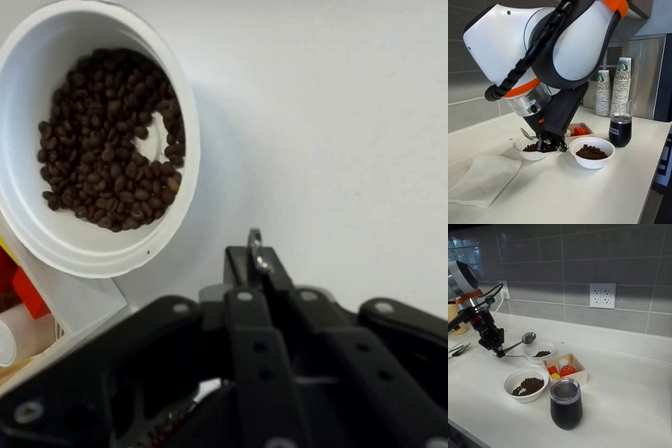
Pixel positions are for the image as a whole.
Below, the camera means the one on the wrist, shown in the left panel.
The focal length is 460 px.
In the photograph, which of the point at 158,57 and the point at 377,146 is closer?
the point at 158,57

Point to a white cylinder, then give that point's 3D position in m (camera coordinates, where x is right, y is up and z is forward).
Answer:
[19,337], at (-0.148, -0.082, 0.314)

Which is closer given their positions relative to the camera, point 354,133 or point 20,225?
point 354,133

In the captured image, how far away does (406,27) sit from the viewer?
235mm

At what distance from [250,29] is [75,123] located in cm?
12.7

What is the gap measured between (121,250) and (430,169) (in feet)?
0.566

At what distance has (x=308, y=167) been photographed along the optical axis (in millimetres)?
264

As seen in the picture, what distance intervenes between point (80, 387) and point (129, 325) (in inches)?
0.96

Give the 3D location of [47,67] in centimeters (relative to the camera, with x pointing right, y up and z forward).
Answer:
(-11.0, 9.7, 27.3)

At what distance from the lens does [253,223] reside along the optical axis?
0.923ft

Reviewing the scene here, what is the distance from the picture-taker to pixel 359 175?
255mm

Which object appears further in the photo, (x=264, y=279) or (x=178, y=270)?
(x=178, y=270)

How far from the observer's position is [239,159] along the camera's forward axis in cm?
27.7

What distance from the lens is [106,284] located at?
1.052 ft

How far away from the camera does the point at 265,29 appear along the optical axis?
0.258 m

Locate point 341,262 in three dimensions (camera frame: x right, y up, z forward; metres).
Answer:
(0.065, -0.022, 0.267)

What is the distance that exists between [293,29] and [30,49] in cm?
15.1

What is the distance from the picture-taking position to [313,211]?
0.267m
